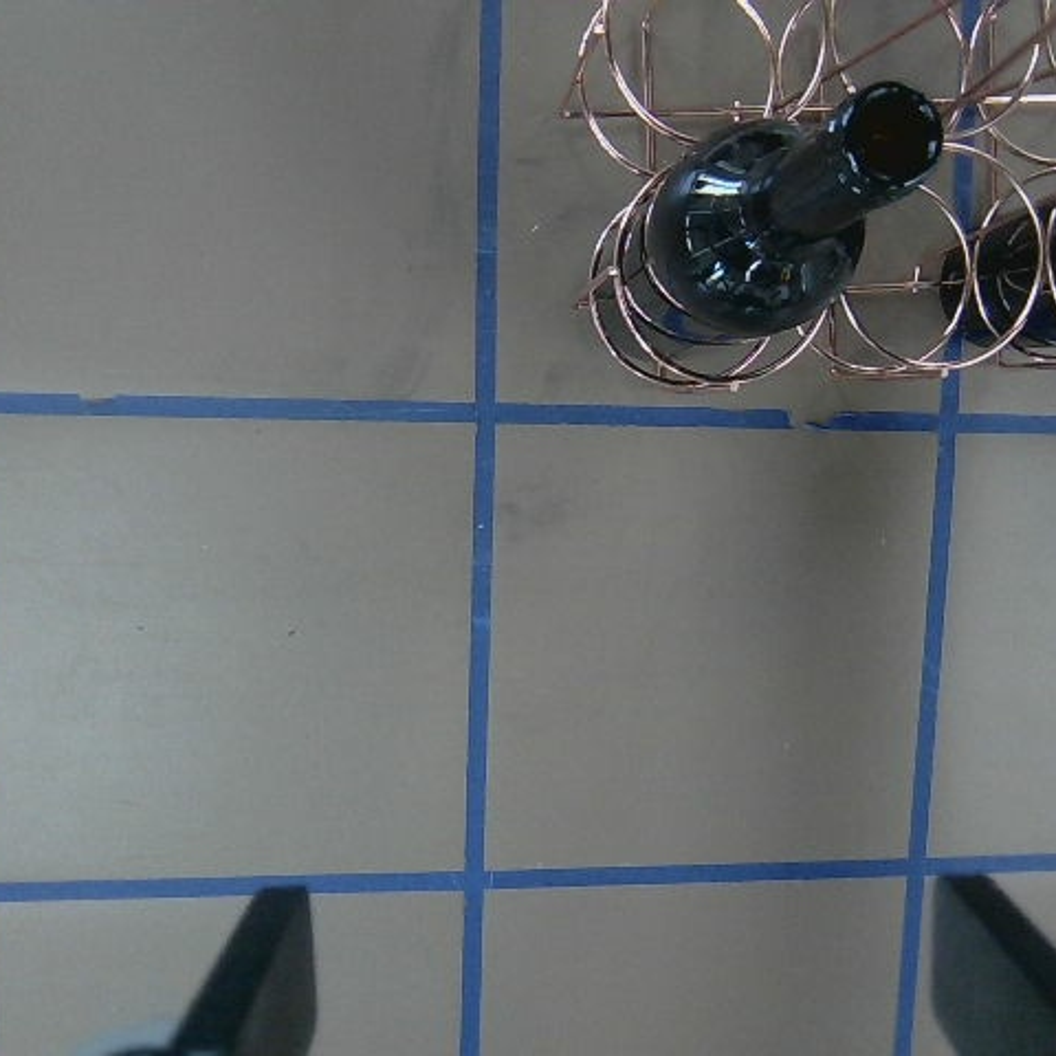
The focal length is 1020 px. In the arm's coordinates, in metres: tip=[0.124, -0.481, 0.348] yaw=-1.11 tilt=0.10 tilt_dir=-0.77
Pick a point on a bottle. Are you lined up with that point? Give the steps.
Bottle: pixel (751, 236)
Going straight down, the gripper lands at: (499, 604)
Offset right in the picture ~ 0.072 m
Offset up in the picture ~ 0.140 m
Picture right, in the arm's axes = (cos(yaw), sin(yaw)) = (cos(-1.11), sin(-1.11)) = (0.445, -0.896)
Picture up, in the arm's axes = (-sin(yaw), cos(yaw)) = (0.896, 0.445)
Move = offset right * picture right + offset up * picture up = 0.072 * (0.445, -0.896) + 0.140 * (0.896, 0.445) = (0.157, -0.002) m
Goal = tip + move = (0.124, -0.481) + (0.157, -0.002) = (0.281, -0.483) m
Length of the move = sqrt(0.157**2 + (-0.002)**2) = 0.157 m
Lined up (within 0.02 m)? 0.157 >= 0.02, so no
